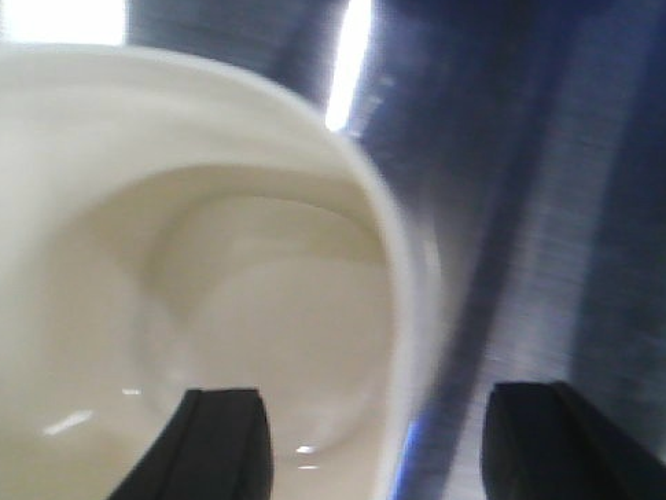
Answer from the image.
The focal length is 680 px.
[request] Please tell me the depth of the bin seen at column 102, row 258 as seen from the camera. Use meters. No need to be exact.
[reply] I'd say 0.22 meters.
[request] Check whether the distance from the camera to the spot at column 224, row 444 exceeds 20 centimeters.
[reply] no
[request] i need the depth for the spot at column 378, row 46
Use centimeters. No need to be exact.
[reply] Around 24 centimeters.
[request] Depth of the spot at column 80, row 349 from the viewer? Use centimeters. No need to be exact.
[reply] 23 centimeters.
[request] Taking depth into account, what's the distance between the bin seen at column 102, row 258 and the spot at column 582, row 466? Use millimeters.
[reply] Around 168 millimeters.
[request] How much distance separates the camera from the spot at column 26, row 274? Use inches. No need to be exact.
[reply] 7 inches or so.
